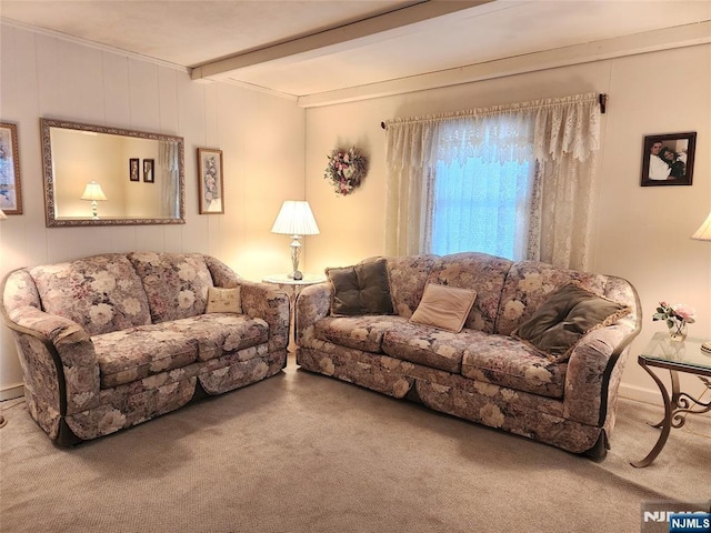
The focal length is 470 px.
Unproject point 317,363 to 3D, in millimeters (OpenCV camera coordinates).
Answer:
(-298, 755, 3688)

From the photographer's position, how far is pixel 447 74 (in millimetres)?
3891

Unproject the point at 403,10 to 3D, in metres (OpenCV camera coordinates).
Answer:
(0.28, -1.47, 2.72)

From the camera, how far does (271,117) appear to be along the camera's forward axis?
4.73 metres

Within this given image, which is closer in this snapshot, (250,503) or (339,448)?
(250,503)

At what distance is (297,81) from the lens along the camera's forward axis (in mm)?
4355

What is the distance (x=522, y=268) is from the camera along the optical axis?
3.47 meters

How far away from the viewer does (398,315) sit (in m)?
3.88

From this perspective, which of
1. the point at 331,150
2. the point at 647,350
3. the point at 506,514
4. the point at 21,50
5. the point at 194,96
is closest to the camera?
the point at 506,514

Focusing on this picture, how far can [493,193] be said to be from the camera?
3.84 m

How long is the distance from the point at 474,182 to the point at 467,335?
1357 millimetres

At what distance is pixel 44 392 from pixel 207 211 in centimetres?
204

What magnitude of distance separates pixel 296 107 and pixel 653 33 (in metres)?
3.21

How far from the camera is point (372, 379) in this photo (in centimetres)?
336

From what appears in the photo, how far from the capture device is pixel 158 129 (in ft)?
12.6

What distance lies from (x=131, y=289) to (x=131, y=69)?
167 centimetres

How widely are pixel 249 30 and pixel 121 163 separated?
142cm

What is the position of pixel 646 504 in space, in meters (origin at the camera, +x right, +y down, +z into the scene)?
(1.31, 1.08, 2.15)

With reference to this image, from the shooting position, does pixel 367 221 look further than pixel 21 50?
Yes

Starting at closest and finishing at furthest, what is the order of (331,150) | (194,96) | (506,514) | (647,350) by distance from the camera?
1. (506,514)
2. (647,350)
3. (194,96)
4. (331,150)

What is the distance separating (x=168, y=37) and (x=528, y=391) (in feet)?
10.6

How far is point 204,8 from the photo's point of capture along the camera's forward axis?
274cm
